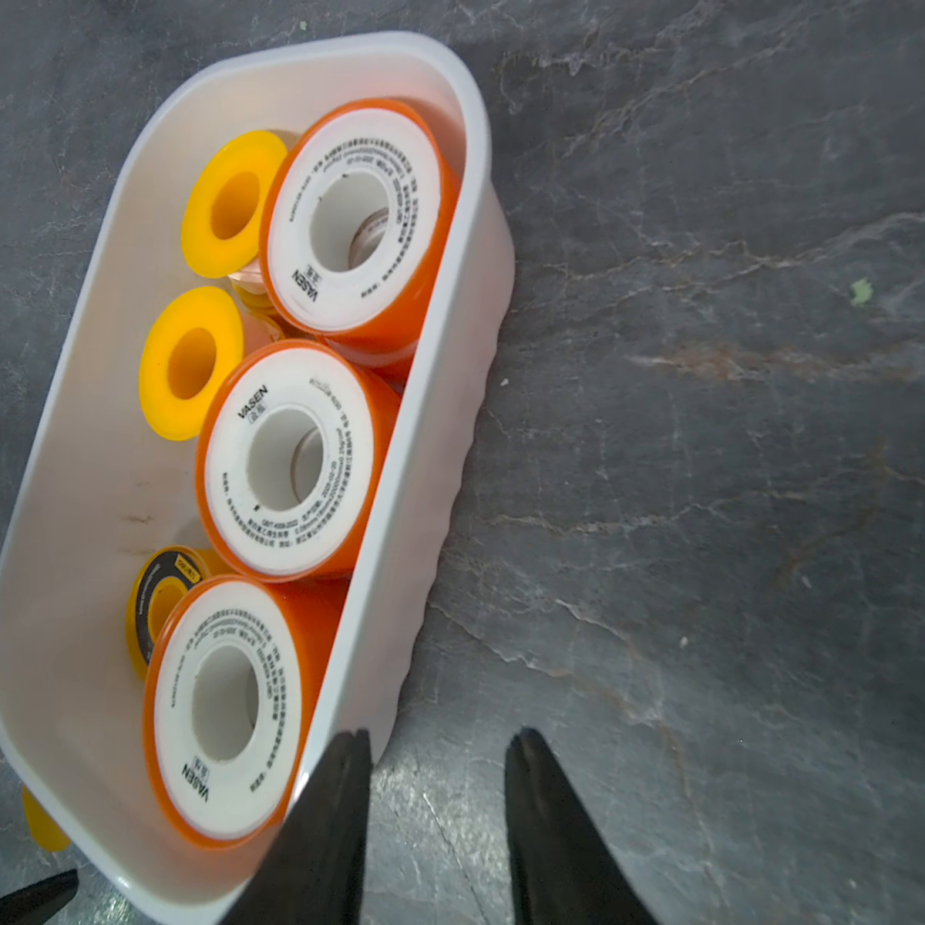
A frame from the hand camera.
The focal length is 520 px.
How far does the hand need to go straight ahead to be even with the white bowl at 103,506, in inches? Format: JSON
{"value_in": 5.1}
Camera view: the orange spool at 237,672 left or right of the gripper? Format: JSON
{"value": "left"}
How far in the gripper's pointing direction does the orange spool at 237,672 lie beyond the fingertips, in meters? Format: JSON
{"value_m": 0.058}
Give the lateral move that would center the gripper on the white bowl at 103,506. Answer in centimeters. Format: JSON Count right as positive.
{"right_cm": -14.5}
